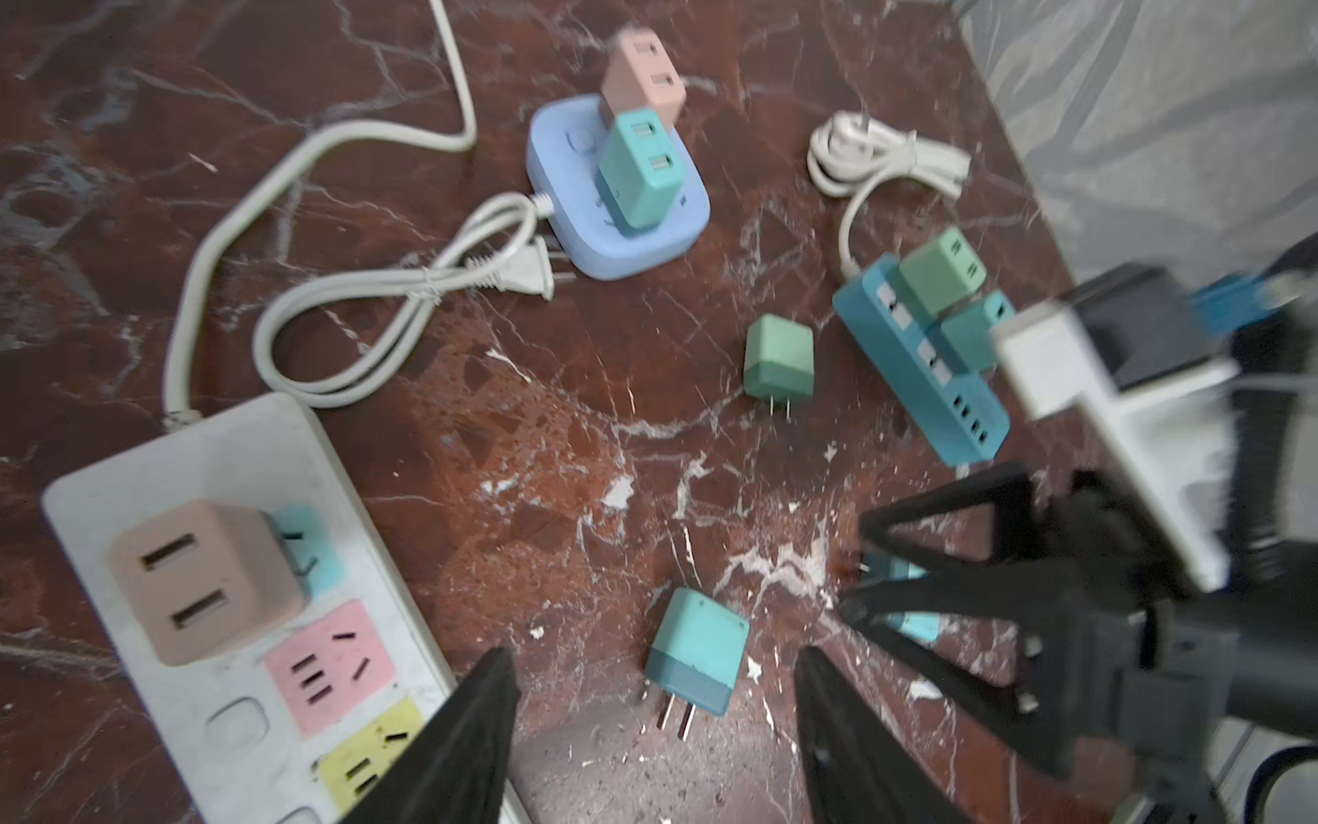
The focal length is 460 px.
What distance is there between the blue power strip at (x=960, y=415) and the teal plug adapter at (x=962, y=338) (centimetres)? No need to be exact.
~5 centimeters
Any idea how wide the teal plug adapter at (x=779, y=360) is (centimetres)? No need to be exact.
Around 5 centimeters across.
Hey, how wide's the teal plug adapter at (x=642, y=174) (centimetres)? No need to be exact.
Close to 5 centimeters.
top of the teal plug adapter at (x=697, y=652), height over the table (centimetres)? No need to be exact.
It reaches 3 centimeters.
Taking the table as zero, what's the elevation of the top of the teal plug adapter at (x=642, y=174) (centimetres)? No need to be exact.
Its top is 8 centimeters up.
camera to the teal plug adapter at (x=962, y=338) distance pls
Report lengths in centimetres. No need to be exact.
Somewhere near 33 centimeters.
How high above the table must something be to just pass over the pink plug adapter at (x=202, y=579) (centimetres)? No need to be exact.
Its top is 8 centimeters up.
